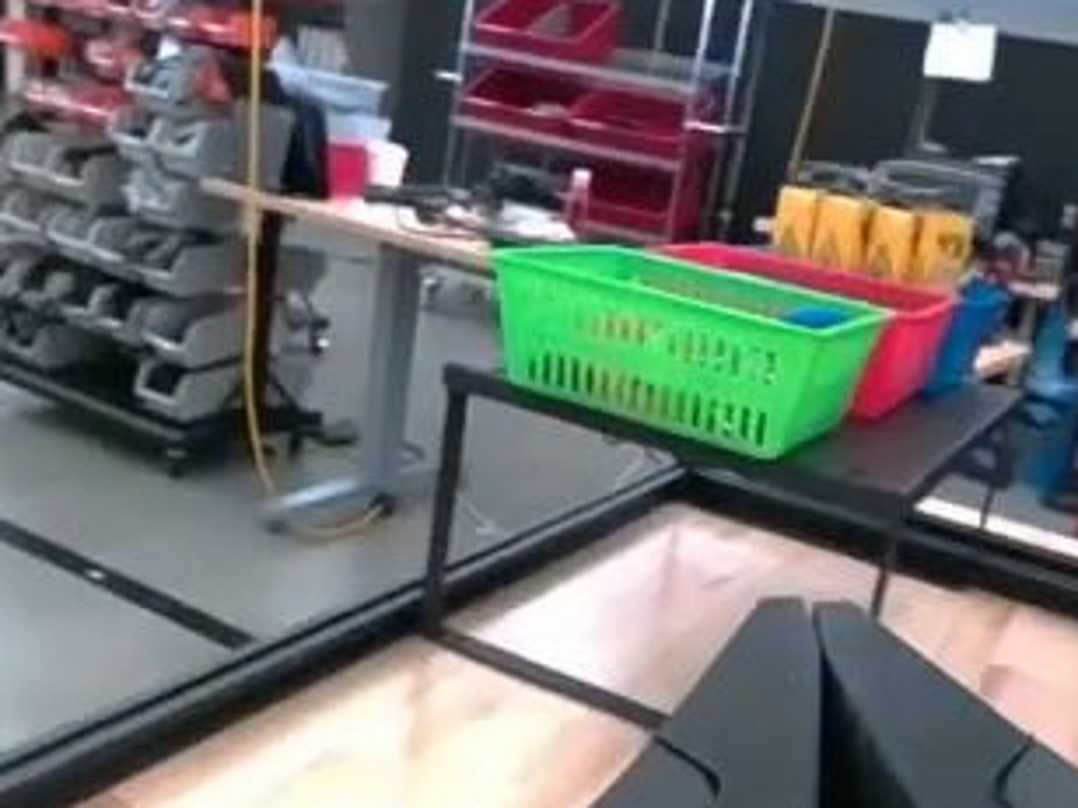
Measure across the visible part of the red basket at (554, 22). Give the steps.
True size ≈ 60.0 cm
Opposite edges: (483, 11), (617, 35)
Apparent size = √((617 − 483)² + (35 − 11)²) = 136 px
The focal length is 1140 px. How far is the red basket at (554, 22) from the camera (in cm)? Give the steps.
Distance from the camera = focal length × true size ÷ apparent size = 1140 × 60.0 ÷ 136 = 502.9 cm
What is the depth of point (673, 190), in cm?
490.7
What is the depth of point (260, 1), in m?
2.525
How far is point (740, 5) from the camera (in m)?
4.999
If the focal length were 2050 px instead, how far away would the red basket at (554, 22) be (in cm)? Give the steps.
Distance from the camera = focal length × true size ÷ apparent size = 2050 × 60.0 ÷ 136 = 904.4 cm
